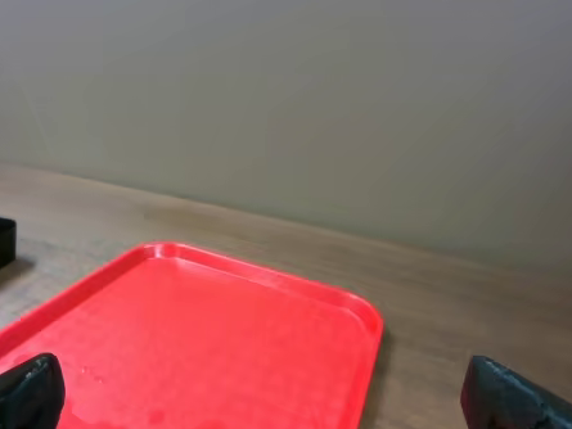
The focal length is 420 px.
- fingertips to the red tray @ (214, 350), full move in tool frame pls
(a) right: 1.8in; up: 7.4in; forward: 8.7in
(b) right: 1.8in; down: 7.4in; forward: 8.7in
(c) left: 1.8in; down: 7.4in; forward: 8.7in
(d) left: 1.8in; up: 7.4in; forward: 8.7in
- c
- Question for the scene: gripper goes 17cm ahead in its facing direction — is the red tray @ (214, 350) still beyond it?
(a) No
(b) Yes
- b
